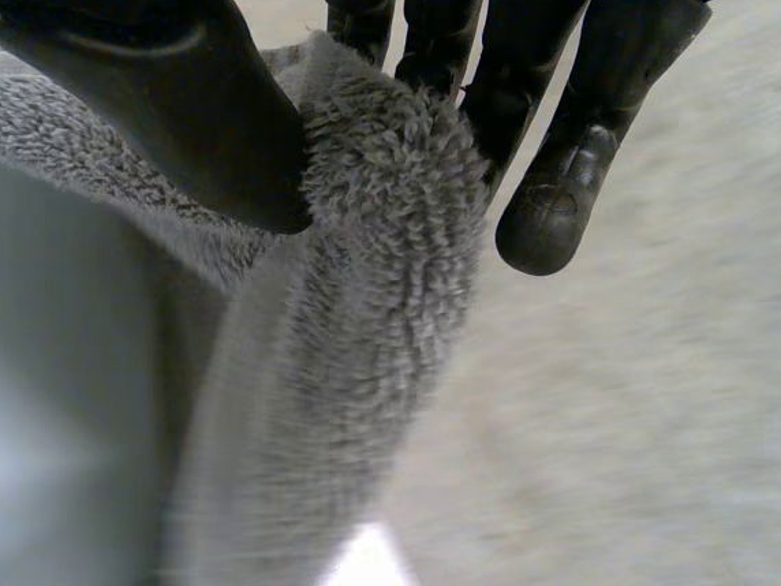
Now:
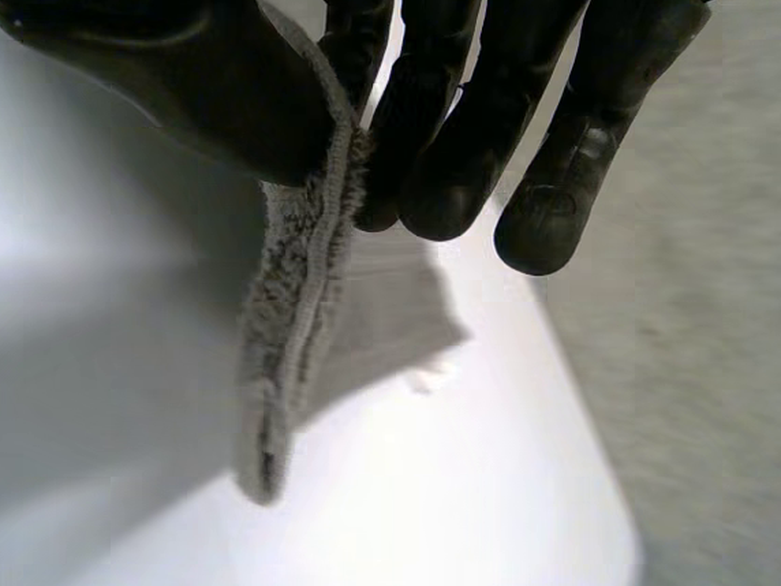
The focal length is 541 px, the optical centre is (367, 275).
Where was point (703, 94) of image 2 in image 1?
[499, 275]
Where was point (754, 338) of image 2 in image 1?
[597, 531]
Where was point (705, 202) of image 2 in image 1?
[521, 384]
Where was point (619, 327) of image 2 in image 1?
[461, 533]
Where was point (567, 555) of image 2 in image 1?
out of view
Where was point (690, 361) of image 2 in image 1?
[540, 566]
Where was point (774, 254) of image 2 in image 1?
[596, 435]
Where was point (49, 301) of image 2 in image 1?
out of view
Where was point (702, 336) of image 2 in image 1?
[547, 535]
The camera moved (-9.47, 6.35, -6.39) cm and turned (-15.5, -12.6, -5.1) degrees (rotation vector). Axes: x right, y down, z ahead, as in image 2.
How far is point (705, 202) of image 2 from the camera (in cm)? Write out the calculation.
Match in image 1: (521, 384)
Lens distortion: small
With the camera's turn undone = (521, 384) rotated by (15.5, 12.6, 5.1) degrees = (651, 259)
Disparity in y = 259 - 202 = 57 px
Pixels from centre = 259 - 275 = -16 px
Depth = (focal length × move down - pixels from centre × move ahead) / disparity = (541 × 6.35 - (-16) × (-6.39)) / 57 = (3435.35 - 102.24) / 57 = 3333.11 / 57 = 58.5 cm
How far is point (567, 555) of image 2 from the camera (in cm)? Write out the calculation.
Match in image 1: out of view, so can't triangulate
Depth ≈ 47.7 cm
